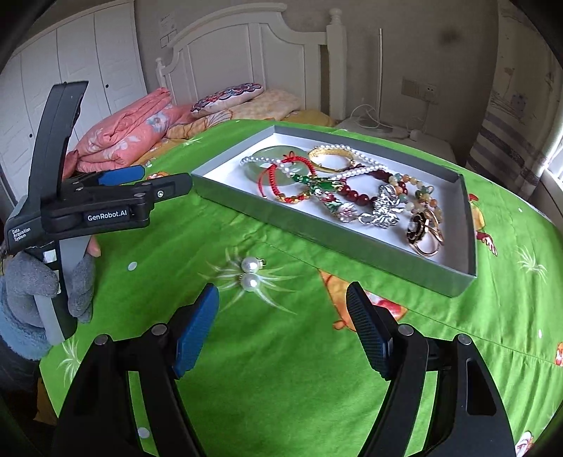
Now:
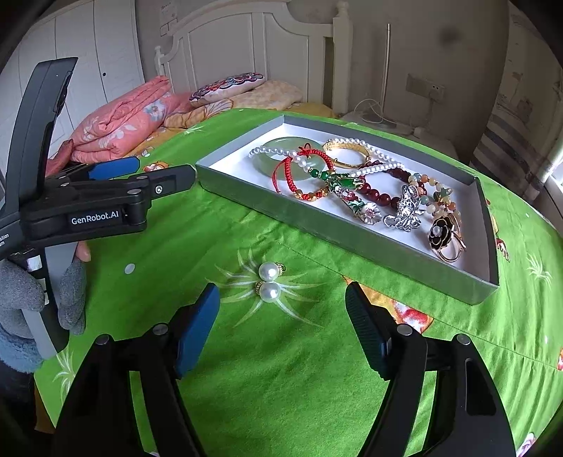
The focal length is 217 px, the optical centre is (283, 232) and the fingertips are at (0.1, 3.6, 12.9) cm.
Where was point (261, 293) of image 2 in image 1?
[243, 283]
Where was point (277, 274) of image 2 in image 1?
[258, 267]
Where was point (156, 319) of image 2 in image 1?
[153, 310]
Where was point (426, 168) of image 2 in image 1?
[410, 169]
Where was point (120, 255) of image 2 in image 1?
[124, 253]
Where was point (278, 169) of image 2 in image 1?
[263, 175]
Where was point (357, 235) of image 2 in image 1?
[334, 233]
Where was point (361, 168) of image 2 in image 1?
[343, 171]
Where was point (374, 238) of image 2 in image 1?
[350, 235]
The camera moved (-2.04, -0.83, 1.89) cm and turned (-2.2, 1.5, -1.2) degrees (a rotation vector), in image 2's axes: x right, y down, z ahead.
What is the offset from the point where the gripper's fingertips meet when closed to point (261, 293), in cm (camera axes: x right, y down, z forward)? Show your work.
Same point in image 1: (243, 283)
Lens distortion: small
Corrected for the turn = (243, 283) rotated by (2.2, -1.5, 1.2) degrees = (236, 274)
Disparity in x = 236 - 261 = -25 px
Pixels from centre = 236 - 283 = -47 px
Depth = (focal length * move right - pixels from centre * move ahead) / disparity = (217 * (-2.04) - (-47) * 1.89) / (-25) = (-442.68 - (-88.83)) / (-25) = -353.85 / (-25) = 14.2 cm
Right of the camera = (x - centre x) * depth / focal length = (261 - 283) * 14.2 / 217 = -1.4 cm
Down from the camera = (y - centre y) * depth / focal length = (293 - 232) * 14.2 / 217 = 4.0 cm
Offset = (right, down, depth) - fingertips = (-1.4, 4.0, 14.2) - (0.1, 3.6, 12.9) = (-1.5, 0.4, 1.3) cm
If I closed now, would that point be between the fingertips? maybe
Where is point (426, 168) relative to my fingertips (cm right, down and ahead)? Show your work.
Same point in image 1: (410, 169)
Lens distortion: too large to triangulate
Depth ≈ 22.3 cm
Right of the camera ≈ 18.2 cm
Down from the camera ≈ -8.1 cm
Offset = (right, down, depth) - fingertips = (18.2, -8.1, 22.3) - (0.1, 3.6, 12.9) = (18.1, -11.7, 9.4) cm
If I closed now, would that point be between the fingertips? no
